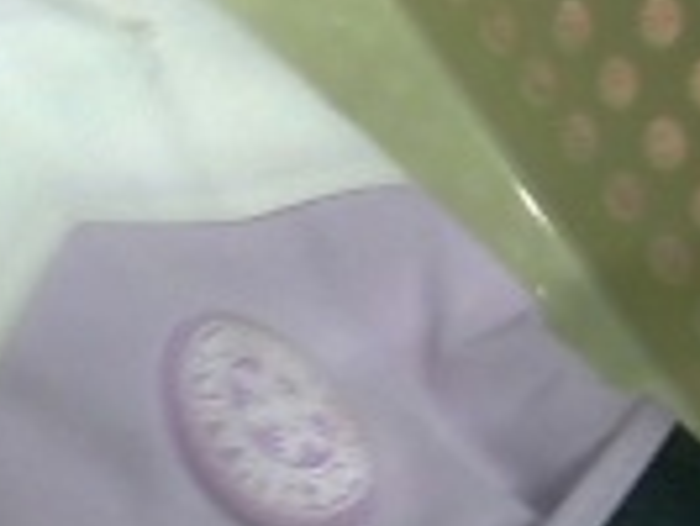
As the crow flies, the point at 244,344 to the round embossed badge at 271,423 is 1.2 centimeters.
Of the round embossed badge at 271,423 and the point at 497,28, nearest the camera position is the round embossed badge at 271,423.
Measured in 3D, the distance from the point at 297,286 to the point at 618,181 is 9.6 centimeters.
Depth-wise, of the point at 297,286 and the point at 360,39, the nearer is the point at 297,286.
